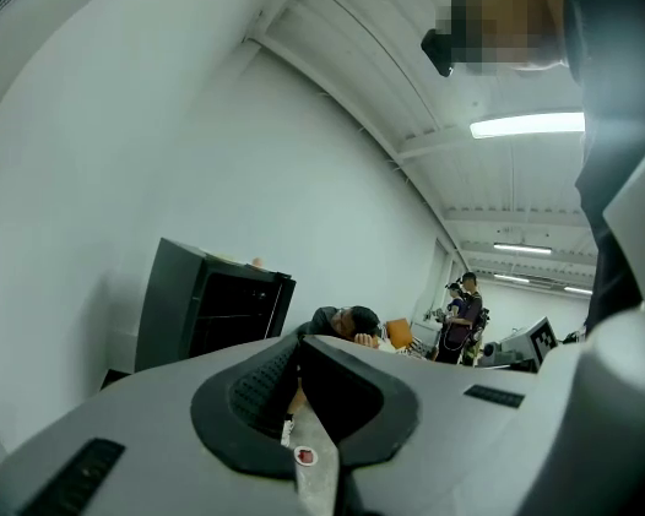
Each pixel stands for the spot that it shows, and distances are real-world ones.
Q1. Distance of the point at column 225, row 264 relative to the point at column 265, row 211?
A1. Approx. 869 mm

Q2. What's the z-distance of the point at column 377, row 267 from the camera?
A2. Approx. 2249 mm

Q3. Camera distance of the point at column 225, row 264?
A3. Approx. 470 mm

Q4. Looking at this photo, what's the depth of the point at column 232, row 223?
A4. Approx. 1107 mm

Q5. What's the distance from my viewpoint to the point at column 265, row 211?
A5. Approx. 1252 mm

Q6. Looking at this photo, is the point at column 157, row 327 or the point at column 455, row 186 farther from where the picture was taken?
A6. The point at column 455, row 186

Q7. At what distance from the camera does the point at column 184, row 212 appear?
A7. Approx. 896 mm

Q8. Measure the straight-line distance from the point at column 377, row 267 to the point at column 157, row 327.
A8. Approx. 2163 mm

